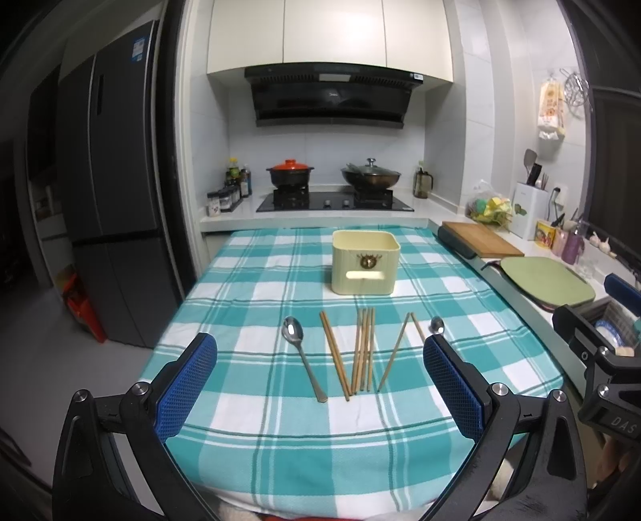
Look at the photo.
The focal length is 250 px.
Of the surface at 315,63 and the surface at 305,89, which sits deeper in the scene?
The surface at 305,89.
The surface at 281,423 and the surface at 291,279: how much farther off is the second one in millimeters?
369mm.
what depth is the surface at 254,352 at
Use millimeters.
433mm.
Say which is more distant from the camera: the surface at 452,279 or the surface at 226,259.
The surface at 226,259.
